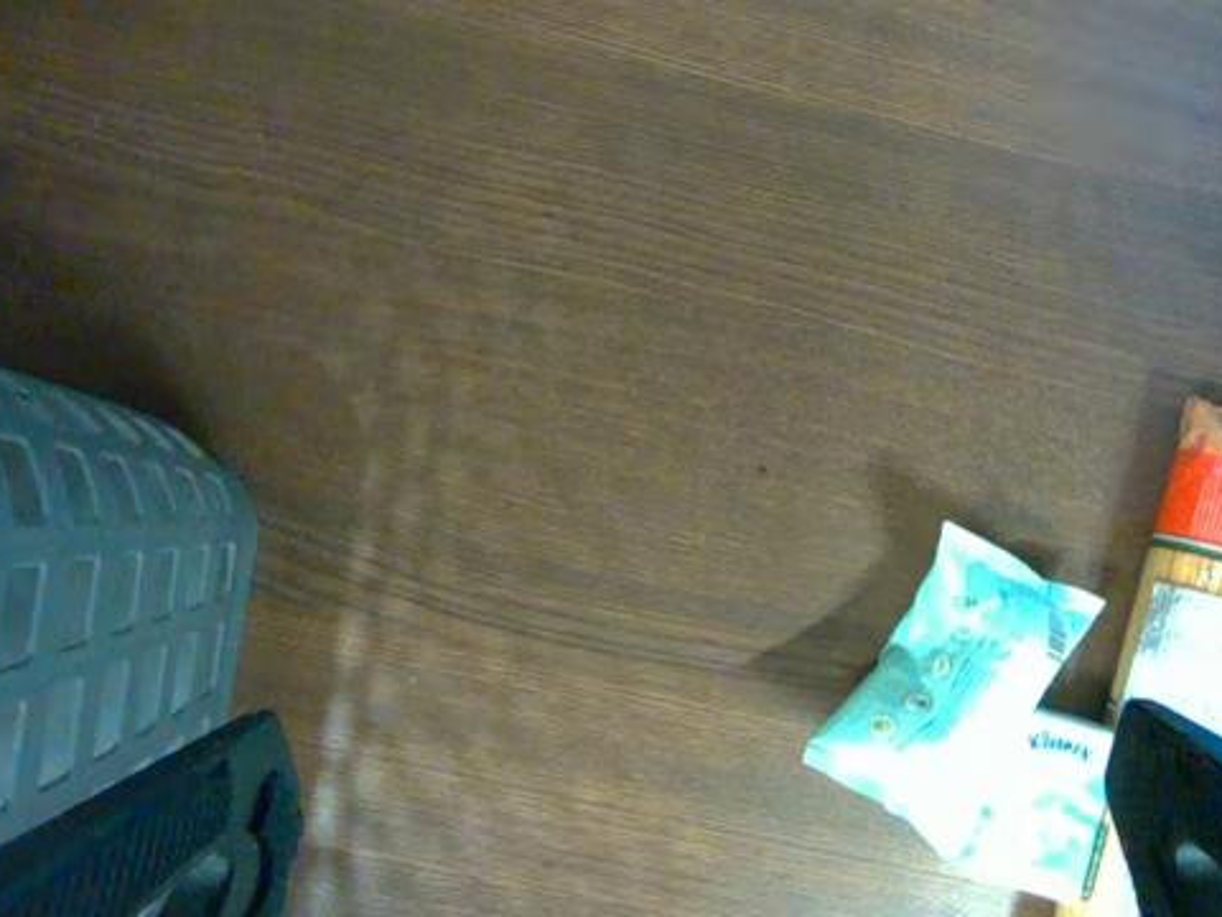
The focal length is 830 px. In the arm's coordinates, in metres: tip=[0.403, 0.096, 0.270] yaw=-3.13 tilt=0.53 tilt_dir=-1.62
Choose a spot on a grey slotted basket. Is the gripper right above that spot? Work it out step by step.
Grey slotted basket: at (75, 531)
Spot straight below the gripper: (683, 579)
Error right in the picture ≈ -0.168 m
Error up in the picture ≈ 0.022 m
Picture right, in the arm's axes = (cos(yaw), sin(yaw)) = (cos(-3.13), sin(-3.13)) = (-1.000, -0.012)
Picture up, in the arm's axes = (-sin(yaw), cos(yaw)) = (0.012, -1.000)
Move = error right * picture right + error up * picture up = -0.168 * (-1.000, -0.012) + 0.022 * (0.012, -1.000) = (0.168, -0.020) m
New position = tip + move = (0.403, 0.096) + (0.168, -0.020) = (0.571, 0.076) m
Length of the move = sqrt(0.168^2 + (-0.020)^2) = 0.169 m
Lined up (within 0.02 m)? 0.169 >= 0.02, so no
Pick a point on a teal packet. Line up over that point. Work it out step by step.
Teal packet: at (922, 739)
Spot straight below the gripper: (683, 579)
Error right in the picture ≈ 0.098 m
Error up in the picture ≈ -0.062 m
Picture right, in the arm's axes = (cos(yaw), sin(yaw)) = (cos(-3.13), sin(-3.13)) = (-1.000, -0.012)
Picture up, in the arm's axes = (-sin(yaw), cos(yaw)) = (0.012, -1.000)
Move = error right * picture right + error up * picture up = 0.098 * (-1.000, -0.012) + (-0.062) * (0.012, -1.000) = (-0.099, 0.061) m
New position = tip + move = (0.403, 0.096) + (-0.099, 0.061) = (0.304, 0.157) m
Length of the move = sqrt((-0.099)^2 + 0.061^2) = 0.116 m
Lined up already (within 0.02 m)? 0.116 >= 0.02, so no
